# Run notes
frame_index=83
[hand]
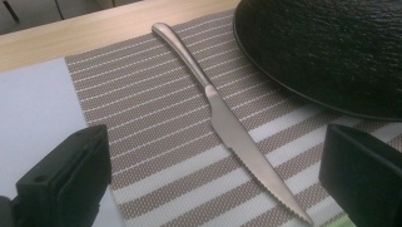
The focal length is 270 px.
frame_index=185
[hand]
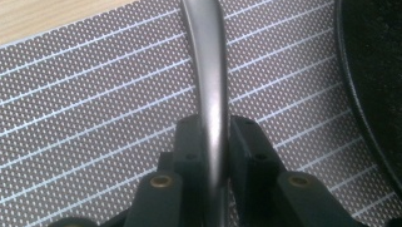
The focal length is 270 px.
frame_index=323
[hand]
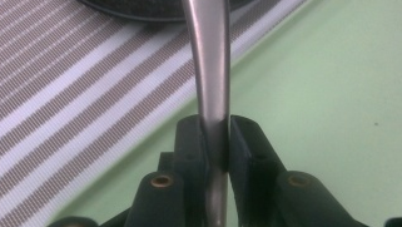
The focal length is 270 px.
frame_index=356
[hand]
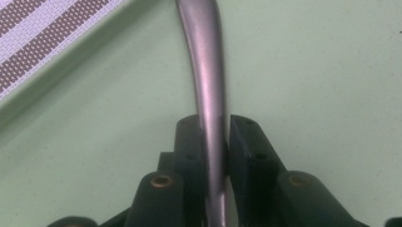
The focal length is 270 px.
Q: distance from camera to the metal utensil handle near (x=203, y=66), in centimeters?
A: The camera is 10.8 cm from the metal utensil handle near (x=203, y=66).
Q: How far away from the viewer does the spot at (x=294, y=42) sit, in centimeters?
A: About 12.9 cm.
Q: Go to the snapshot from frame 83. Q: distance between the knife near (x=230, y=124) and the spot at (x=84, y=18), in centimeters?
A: Somewhere around 24.5 cm.
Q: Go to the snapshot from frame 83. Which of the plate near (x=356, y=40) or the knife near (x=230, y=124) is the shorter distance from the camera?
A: Closer: the knife
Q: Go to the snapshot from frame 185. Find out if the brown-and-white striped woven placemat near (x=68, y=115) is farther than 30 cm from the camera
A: No
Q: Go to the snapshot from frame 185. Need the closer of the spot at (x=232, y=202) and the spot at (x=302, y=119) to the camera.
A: The spot at (x=232, y=202), I think.
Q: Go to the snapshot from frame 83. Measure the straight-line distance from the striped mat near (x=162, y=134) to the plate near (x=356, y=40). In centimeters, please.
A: I get 21.1 cm.
